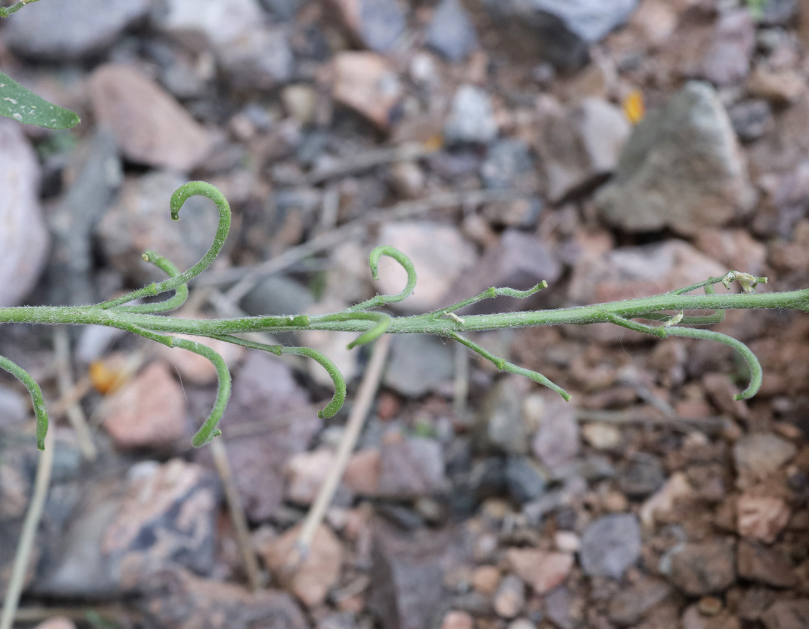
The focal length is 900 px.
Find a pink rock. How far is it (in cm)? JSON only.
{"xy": [146, 119], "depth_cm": 17.6}
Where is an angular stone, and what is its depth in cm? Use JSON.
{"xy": [266, 432], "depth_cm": 15.9}
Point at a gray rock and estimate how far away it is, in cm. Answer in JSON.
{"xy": [82, 221], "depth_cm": 16.7}
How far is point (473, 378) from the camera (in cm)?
15.8
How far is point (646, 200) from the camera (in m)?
0.156
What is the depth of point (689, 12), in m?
0.173
